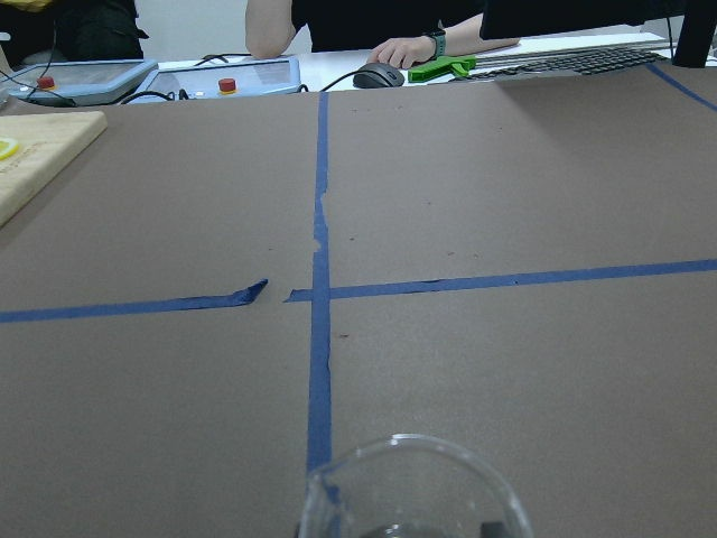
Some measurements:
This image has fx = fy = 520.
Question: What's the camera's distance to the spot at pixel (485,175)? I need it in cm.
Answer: Approximately 42.3 cm.

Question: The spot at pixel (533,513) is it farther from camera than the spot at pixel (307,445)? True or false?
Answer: False.

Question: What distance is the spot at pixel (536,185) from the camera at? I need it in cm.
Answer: Approximately 40.4 cm.

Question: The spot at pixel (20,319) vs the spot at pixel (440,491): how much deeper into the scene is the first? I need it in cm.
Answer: Approximately 10.0 cm.

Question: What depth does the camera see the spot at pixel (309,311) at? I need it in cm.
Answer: Approximately 28.9 cm.

